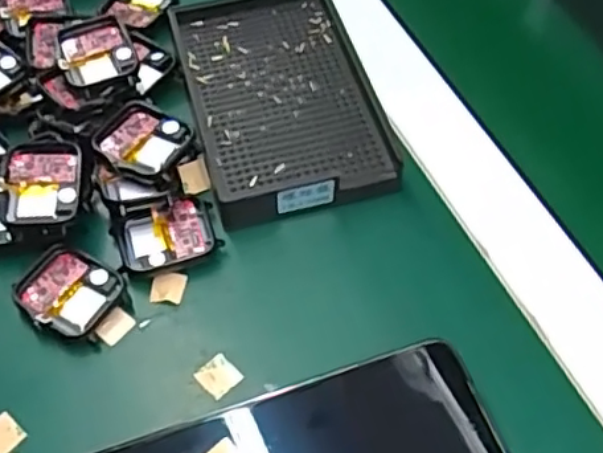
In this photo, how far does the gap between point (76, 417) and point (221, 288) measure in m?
0.085

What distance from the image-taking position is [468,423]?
0.296 m

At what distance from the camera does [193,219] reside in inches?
13.87

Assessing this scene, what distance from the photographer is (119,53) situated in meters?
0.375

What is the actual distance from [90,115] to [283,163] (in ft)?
0.323

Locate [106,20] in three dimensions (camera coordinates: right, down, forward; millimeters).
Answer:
(-101, -107, 383)

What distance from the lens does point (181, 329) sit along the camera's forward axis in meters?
0.332

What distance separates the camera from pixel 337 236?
1.186 feet

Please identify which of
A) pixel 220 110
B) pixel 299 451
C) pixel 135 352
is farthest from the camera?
pixel 220 110

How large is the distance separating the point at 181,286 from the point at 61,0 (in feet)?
0.652

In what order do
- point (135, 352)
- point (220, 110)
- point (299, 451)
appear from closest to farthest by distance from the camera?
point (299, 451) → point (135, 352) → point (220, 110)

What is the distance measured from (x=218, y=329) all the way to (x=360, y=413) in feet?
0.245

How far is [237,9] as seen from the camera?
1.380ft

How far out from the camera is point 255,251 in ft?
1.172

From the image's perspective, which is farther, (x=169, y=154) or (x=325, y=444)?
(x=169, y=154)

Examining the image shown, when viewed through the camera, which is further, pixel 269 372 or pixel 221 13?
pixel 221 13

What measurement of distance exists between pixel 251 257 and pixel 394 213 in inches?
2.86

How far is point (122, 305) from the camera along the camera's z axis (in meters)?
0.333

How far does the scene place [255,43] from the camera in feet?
1.355

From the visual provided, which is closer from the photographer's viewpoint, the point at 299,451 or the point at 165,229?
the point at 299,451

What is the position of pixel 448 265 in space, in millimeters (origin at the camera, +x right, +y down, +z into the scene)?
(66, 17, 340)

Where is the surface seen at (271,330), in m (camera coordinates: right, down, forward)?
(-0.013, 0.046, 0.330)

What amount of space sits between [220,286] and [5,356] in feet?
0.323
